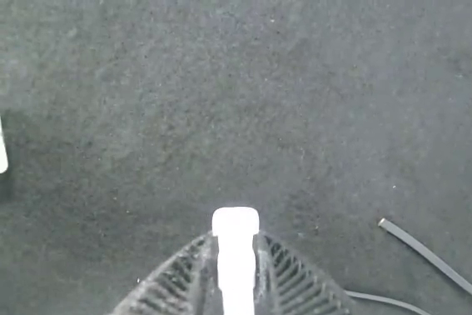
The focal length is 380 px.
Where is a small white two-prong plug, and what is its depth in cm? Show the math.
Location: (236, 266)
Edge pixels: (217, 272), (255, 272)
Size in pixels = 255 − 217 = 38 px
Actual size ≈ 1.3 cm
Depth = focal length × actual size / size in pixels = 380 × 1.3 / 38 = 13.0 cm
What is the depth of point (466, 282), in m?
0.200
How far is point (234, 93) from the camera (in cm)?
18.1
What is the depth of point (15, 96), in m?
0.169
